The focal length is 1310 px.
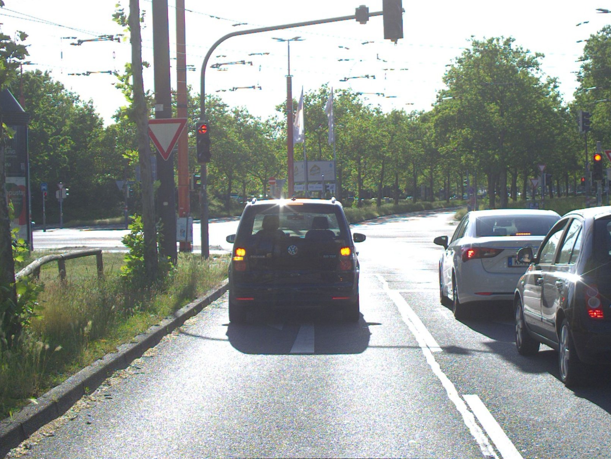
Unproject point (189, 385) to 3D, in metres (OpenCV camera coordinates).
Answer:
(-1.01, 1.34, 11.35)

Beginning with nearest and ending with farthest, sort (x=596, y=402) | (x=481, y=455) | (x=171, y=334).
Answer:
(x=481, y=455) → (x=596, y=402) → (x=171, y=334)

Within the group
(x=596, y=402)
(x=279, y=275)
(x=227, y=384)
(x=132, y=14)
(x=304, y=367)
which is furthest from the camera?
(x=132, y=14)

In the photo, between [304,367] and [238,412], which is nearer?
[238,412]

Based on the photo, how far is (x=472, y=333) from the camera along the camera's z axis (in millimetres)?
15721

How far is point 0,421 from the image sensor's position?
8.50 meters

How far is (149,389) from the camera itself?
10948 millimetres

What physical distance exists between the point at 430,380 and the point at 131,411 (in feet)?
9.93

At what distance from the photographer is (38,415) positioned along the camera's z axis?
874cm

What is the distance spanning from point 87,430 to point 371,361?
450cm

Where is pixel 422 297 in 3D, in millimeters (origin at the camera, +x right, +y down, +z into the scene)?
(1961, 1120, 21931)

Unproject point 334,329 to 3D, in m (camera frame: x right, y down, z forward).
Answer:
(0.36, 1.23, 16.32)

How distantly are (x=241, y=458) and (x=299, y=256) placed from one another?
8716 millimetres

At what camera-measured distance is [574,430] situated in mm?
9107

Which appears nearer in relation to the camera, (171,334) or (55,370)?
(55,370)

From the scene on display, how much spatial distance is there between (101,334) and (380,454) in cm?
584

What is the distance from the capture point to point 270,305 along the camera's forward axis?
16.7m

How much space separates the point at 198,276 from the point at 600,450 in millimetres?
14796

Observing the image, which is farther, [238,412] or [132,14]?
[132,14]

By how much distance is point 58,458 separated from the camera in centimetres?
802

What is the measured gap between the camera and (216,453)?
27.0 feet

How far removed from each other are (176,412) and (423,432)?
200cm

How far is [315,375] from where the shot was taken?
11859 millimetres
